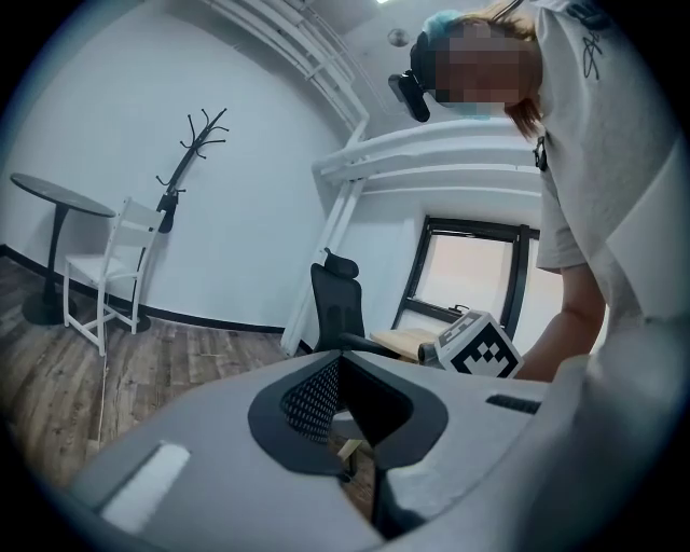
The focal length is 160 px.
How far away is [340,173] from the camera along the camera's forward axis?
159.0 cm

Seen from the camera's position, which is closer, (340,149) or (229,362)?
(229,362)

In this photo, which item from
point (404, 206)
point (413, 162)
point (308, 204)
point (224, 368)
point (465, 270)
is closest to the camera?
point (224, 368)

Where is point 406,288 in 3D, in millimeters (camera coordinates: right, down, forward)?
(575, 144, 1371)

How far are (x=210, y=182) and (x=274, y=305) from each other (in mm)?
1356

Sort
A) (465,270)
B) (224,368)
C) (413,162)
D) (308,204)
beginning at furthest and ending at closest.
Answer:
(308,204) > (465,270) > (413,162) > (224,368)

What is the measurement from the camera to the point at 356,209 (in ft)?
5.81

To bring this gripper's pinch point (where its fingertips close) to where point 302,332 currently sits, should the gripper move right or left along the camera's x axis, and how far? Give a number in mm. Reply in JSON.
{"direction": "left", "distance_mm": 417}

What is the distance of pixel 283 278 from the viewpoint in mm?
1720

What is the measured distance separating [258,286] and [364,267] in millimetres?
1093

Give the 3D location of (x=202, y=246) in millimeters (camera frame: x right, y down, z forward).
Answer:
(-1189, -220, 1136)

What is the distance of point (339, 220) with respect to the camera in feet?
5.74

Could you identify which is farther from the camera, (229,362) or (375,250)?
(375,250)

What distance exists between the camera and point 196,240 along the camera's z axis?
109.2cm

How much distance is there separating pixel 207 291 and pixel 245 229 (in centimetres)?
67.8

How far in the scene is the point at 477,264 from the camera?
1.18 m

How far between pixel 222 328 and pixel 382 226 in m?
1.92

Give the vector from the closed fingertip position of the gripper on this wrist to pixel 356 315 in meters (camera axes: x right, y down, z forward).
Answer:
(0.096, 0.251, 1.010)

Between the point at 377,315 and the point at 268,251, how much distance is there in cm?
120.1

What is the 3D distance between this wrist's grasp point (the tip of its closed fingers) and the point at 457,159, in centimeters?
136.7

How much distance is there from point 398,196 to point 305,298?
140.5 cm

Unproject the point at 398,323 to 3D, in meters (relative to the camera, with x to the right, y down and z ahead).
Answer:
(0.518, 0.474, 1.403)

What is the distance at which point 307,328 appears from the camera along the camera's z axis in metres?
1.69

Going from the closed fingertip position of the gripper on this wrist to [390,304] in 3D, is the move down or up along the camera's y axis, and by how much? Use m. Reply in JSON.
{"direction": "down", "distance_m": 0.208}

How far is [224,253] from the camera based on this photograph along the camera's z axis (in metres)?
1.28

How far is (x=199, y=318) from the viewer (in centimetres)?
121.8

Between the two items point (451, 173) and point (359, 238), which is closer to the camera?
point (451, 173)
